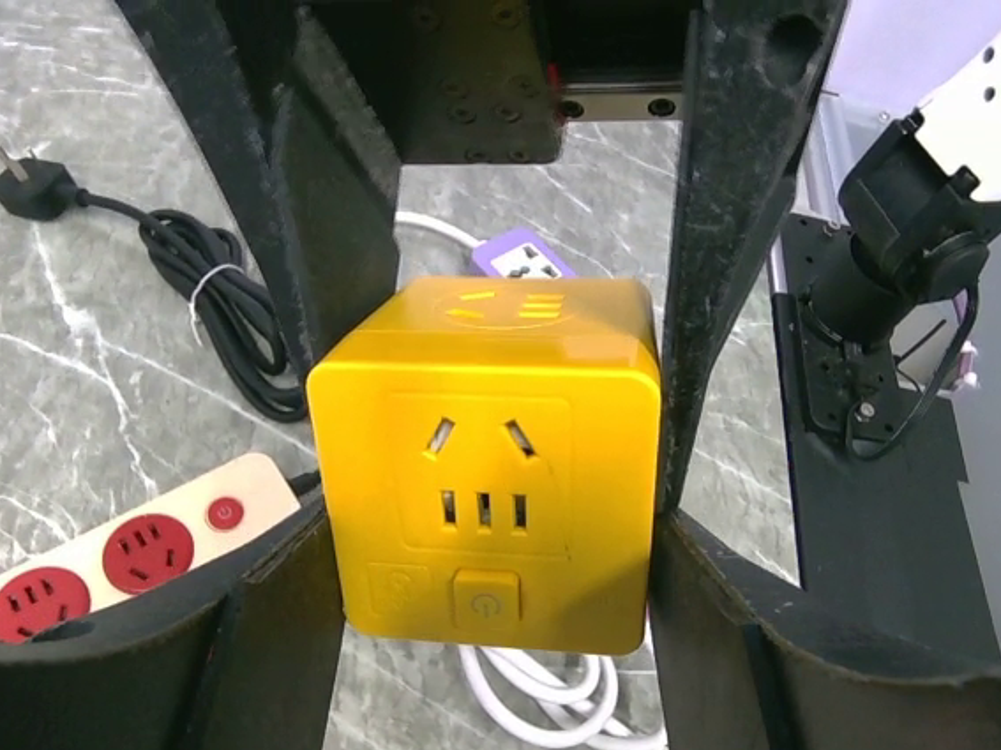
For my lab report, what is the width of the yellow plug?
57 mm
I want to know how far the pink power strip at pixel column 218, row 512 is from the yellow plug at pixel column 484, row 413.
250 mm
